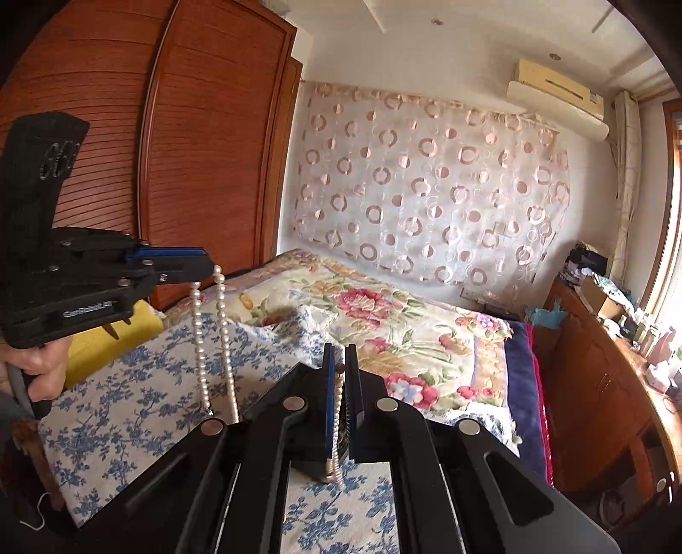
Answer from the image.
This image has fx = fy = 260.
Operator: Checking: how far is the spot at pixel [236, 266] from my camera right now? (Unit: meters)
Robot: 1.330 meters
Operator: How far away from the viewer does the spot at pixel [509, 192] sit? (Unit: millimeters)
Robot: 1564 millimeters
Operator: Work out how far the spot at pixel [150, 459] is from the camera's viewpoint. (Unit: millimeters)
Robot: 218 millimeters
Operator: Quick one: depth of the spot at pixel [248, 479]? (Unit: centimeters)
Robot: 4.8 centimeters
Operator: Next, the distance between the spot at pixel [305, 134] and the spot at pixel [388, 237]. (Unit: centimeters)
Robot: 118.0 centimeters
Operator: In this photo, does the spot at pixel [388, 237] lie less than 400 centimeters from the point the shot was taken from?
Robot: yes
